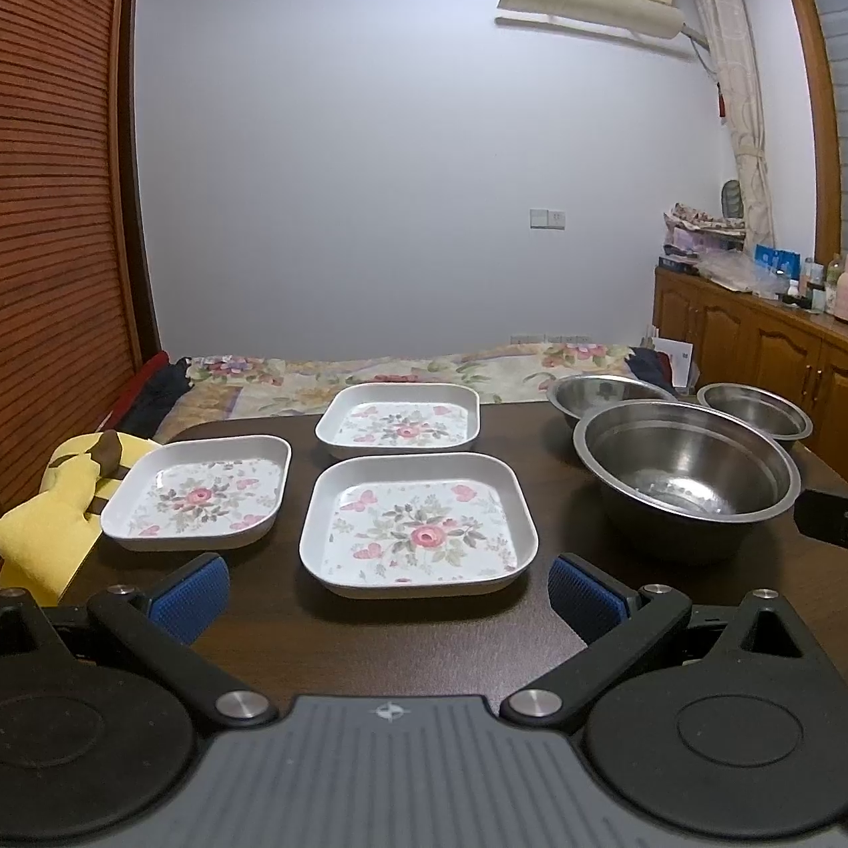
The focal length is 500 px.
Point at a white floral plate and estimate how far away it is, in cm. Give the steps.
Position in the image: (435, 523)
Opposite edges: (302, 531), (531, 521)
Size in the image = sqrt((531 - 302)^2 + (531 - 521)^2) = 229 px
Actual size: about 15.4 cm
Distance = focal length * actual size / size in the image = 500 * 15.4 / 229 = 33.6 cm
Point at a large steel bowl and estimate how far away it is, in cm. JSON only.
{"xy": [575, 394], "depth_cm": 48.4}
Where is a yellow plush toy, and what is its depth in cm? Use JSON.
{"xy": [41, 539], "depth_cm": 42.8}
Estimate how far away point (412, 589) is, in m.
0.283
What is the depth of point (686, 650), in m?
0.076
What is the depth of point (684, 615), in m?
0.075
